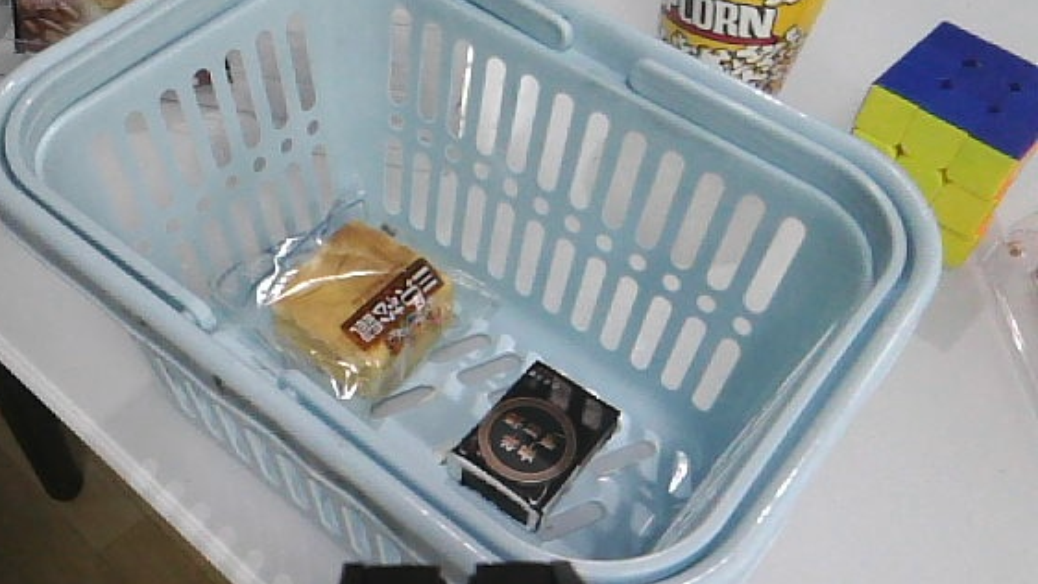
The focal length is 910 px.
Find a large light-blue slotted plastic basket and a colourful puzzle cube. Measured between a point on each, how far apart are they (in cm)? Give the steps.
Large light-blue slotted plastic basket: at (817, 365), depth: about 28.8 cm
Colourful puzzle cube: at (948, 133), depth: about 50.3 cm
Offset in the image plane: about 20.7 cm
Depth offset = 50.3 - 28.8 = 21.5 cm
Distance = sqrt(offset in the image plane^2 + depth offset^2) = sqrt(20.7^2 + 21.5^2) = 29.8 cm
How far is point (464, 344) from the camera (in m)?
0.511
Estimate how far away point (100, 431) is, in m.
0.481
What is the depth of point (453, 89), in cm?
44.4
